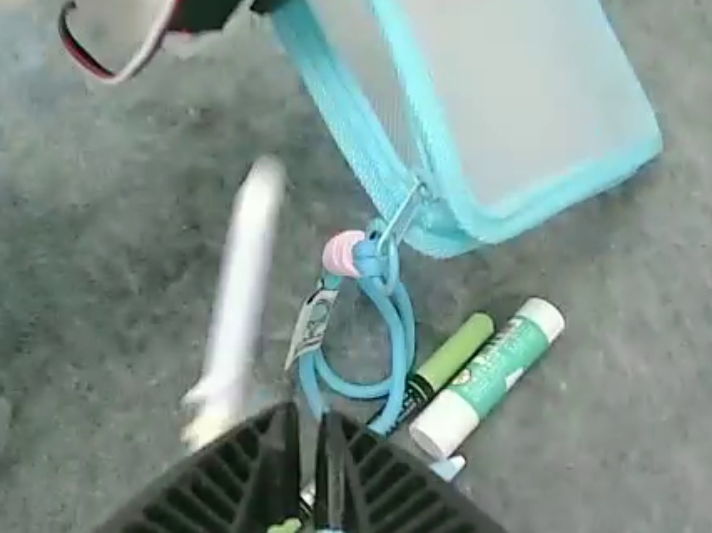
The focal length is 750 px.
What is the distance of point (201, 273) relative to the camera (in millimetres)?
306

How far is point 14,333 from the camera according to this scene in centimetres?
28.5

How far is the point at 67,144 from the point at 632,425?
0.873 feet

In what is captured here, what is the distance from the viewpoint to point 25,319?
0.942ft

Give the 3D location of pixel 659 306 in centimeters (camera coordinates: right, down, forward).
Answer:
(14.0, 1.9, 34.6)

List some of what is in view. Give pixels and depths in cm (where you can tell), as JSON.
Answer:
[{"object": "white pen", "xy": [239, 284]}, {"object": "pouch", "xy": [487, 59]}, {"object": "glue stick", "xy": [487, 376], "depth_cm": 30.5}]

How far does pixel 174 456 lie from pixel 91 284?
0.245ft

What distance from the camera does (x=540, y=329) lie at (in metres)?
0.32

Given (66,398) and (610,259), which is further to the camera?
(610,259)

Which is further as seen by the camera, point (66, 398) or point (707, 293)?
point (707, 293)

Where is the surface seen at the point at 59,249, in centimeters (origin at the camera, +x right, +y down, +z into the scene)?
(-11.6, -0.6, 29.7)

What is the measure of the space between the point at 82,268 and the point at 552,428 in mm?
204

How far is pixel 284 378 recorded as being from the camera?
0.983 ft

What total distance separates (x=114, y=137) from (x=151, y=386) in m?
0.10

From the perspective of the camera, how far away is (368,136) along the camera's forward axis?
0.26 meters

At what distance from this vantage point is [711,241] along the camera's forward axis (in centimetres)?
36.3

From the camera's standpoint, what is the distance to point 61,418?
0.917 feet
